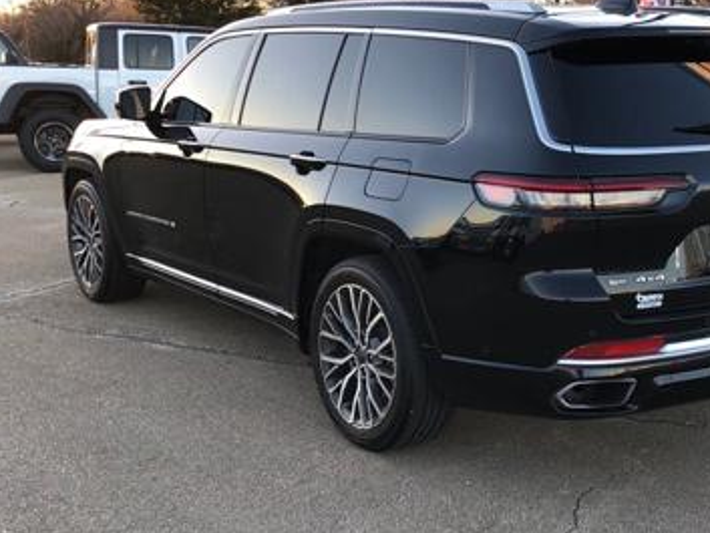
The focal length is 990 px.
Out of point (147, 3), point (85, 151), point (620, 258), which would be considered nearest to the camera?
point (620, 258)

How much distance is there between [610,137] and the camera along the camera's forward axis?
327cm

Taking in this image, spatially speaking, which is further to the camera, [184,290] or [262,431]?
[184,290]

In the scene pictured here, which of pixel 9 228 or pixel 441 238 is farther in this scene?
pixel 9 228

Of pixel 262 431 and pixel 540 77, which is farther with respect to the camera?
pixel 262 431

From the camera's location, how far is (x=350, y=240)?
13.1 feet

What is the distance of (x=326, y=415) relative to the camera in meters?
4.52

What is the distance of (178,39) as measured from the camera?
14.8 m

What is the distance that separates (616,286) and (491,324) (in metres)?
0.46

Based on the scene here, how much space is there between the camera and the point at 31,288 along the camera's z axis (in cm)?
710

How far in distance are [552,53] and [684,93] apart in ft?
1.73

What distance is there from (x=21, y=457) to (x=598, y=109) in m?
2.67

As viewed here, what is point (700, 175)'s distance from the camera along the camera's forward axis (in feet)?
10.8

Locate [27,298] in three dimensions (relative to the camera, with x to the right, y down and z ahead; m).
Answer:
(-2.15, 0.21, 6.80)

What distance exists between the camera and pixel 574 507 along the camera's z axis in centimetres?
356

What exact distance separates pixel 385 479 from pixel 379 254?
2.89ft

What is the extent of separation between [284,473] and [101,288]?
9.73ft

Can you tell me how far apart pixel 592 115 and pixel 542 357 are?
0.84m

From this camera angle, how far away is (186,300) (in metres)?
6.68

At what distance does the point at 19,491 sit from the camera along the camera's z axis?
384 cm

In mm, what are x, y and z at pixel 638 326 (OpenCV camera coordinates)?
(959, 204, 3273)

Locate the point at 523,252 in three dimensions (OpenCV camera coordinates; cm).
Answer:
(56, -5, 326)

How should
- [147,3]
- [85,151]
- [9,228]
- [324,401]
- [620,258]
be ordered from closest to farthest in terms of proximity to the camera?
[620,258] < [324,401] < [85,151] < [9,228] < [147,3]
